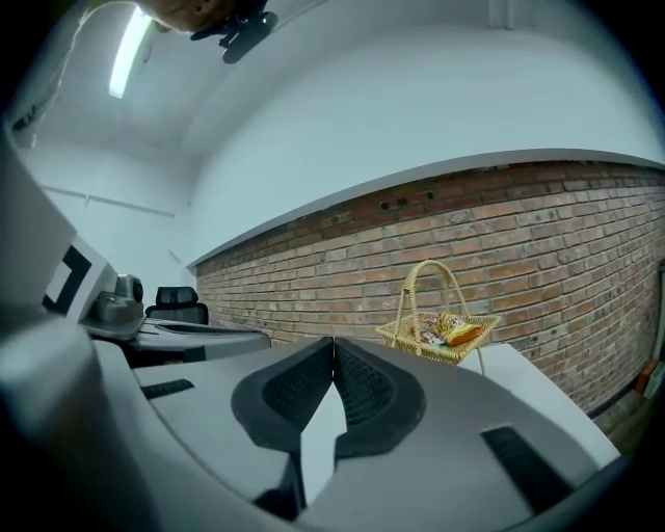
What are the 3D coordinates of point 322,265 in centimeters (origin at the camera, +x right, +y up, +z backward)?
(-5.8, -0.8, -76.0)

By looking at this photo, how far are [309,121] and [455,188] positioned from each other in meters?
0.83

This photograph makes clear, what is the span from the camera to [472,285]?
463mm

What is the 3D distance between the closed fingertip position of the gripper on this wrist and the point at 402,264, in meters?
0.56

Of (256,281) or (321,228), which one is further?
(256,281)

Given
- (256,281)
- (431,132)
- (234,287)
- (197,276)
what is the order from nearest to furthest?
1. (431,132)
2. (256,281)
3. (234,287)
4. (197,276)

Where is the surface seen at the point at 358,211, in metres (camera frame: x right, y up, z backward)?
(0.110, 0.236, -0.688)

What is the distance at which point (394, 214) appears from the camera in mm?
614

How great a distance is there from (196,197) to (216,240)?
3.731ft

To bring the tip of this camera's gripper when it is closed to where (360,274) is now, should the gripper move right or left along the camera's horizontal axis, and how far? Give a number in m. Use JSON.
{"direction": "right", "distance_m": 0.116}

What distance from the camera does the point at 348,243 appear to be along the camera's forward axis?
2.306ft

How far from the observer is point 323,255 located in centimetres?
76.2

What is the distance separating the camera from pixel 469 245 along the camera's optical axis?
47.5cm

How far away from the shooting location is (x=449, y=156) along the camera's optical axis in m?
0.40

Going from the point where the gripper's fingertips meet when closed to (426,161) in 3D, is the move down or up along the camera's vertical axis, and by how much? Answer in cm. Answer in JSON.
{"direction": "up", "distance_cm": 40.4}

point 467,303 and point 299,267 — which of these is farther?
point 299,267

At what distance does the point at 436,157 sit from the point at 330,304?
732 millimetres

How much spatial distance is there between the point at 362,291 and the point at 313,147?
73.2 cm

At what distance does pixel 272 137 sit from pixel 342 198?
29.44 inches

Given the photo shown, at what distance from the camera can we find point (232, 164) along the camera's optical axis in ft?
3.63

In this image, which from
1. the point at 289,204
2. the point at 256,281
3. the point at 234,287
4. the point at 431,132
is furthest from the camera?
the point at 234,287

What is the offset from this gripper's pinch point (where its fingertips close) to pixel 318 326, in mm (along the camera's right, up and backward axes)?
(-73, -259, -642)

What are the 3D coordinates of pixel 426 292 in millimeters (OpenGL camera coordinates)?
(346, -108, -541)

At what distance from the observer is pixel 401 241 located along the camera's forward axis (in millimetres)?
596

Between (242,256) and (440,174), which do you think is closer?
(440,174)

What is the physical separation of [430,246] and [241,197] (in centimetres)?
114.5

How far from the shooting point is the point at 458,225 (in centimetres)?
49.5
